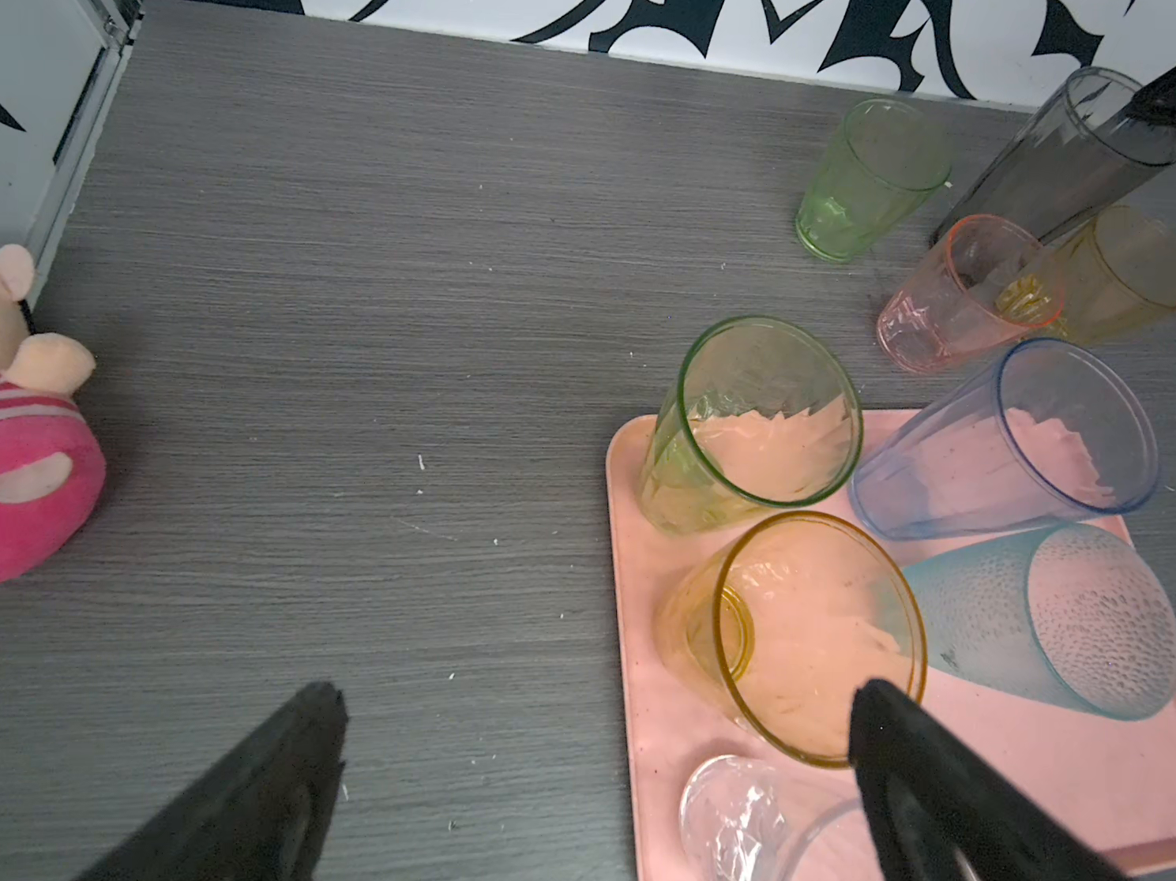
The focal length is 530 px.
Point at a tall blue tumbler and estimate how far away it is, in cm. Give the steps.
Position in the image: (1024, 457)
Endpoints: (986, 367), (1012, 529)
Size in pixels = sqrt((1012 - 986)**2 + (529 - 367)**2) = 164 px
True size ~ 7.9 cm
Distance = focal length * true size / size in pixels = 530 * 7.9 / 164 = 25.5 cm
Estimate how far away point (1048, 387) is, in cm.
27.6
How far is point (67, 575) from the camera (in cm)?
28.9
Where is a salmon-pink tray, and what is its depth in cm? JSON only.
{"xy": [1129, 782], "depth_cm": 32.8}
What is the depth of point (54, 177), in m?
0.41
